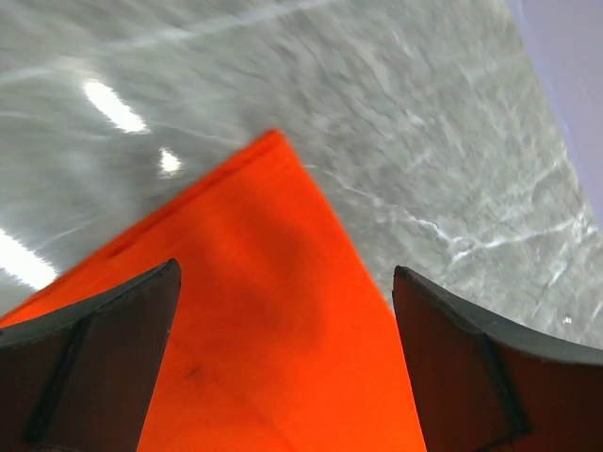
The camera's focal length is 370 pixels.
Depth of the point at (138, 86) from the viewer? 19.2 centimetres.
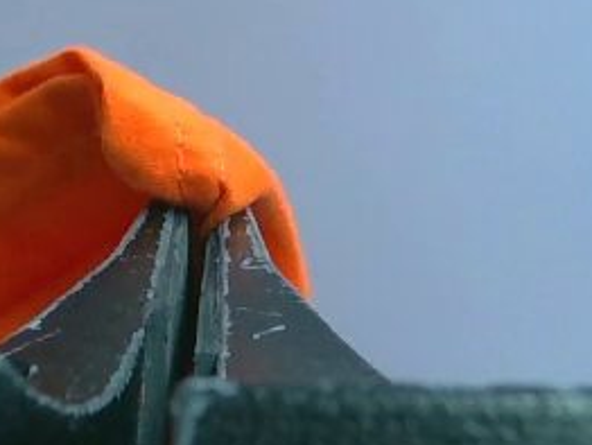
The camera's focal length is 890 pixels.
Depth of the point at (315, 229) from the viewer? 87.0 centimetres.
